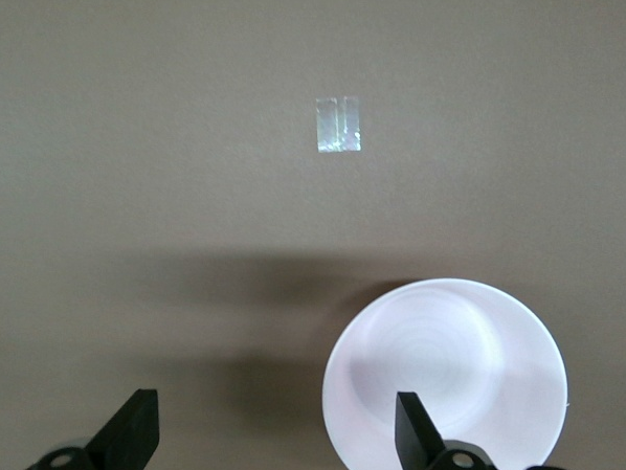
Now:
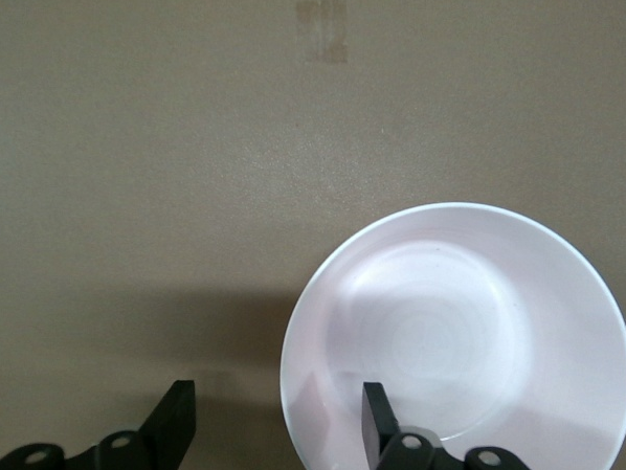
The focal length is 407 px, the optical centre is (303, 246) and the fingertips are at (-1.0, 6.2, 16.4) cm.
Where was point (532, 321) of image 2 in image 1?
[503, 344]
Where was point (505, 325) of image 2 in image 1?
[484, 345]
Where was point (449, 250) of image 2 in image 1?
[441, 294]
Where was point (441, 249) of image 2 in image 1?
[436, 293]
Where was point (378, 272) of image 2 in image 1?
[388, 311]
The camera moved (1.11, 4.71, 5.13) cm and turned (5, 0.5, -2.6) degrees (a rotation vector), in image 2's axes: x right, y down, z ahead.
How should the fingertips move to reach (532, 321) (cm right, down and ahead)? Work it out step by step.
Match in image 1: (503, 344)
Lens distortion: small
Corrected for the turn = (503, 344) rotated by (-5, -0.5, 2.6) degrees = (498, 391)
Parallax in y = 391 - 321 = 70 px
Pixels from centre = 391 - 246 = 145 px
Depth = (focal length × move down - pixels from centre × move ahead) / parallax = (407 × 4.71 - 145 × 5.13) / 70 = (1916.97 - 743.85) / 70 = 1173.12 / 70 = 16.8 cm
Right of the camera = (x - centre x) × depth / focal length = (532 - 303) × 16.8 / 407 = 9.5 cm
Down from the camera = (y - centre y) × depth / focal length = (321 - 246) × 16.8 / 407 = 3.1 cm
From the fingertips = (right, down, depth) - fingertips = (9.5, 3.1, 16.8) - (-1.0, 6.2, 16.4) = (10.5, -3.1, 0.4) cm
Would closing now pinch that exact spot? no
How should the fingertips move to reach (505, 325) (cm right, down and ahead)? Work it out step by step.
Match in image 1: (484, 345)
Lens distortion: small
Corrected for the turn = (484, 345) rotated by (-5, -0.5, 2.6) degrees = (479, 391)
Parallax in y = 391 - 325 = 66 px
Pixels from centre = 391 - 246 = 145 px
Depth = (focal length × move down - pixels from centre × move ahead) / parallax = (407 × 4.71 - 145 × 5.13) / 66 = (1916.97 - 743.85) / 66 = 1173.12 / 66 = 17.8 cm
Right of the camera = (x - centre x) × depth / focal length = (505 - 303) × 17.8 / 407 = 8.8 cm
Down from the camera = (y - centre y) × depth / focal length = (325 - 246) × 17.8 / 407 = 3.5 cm
From the fingertips = (right, down, depth) - fingertips = (8.8, 3.5, 17.8) - (-1.0, 6.2, 16.4) = (9.8, -2.7, 1.4) cm
Would closing now pinch that exact spot? no
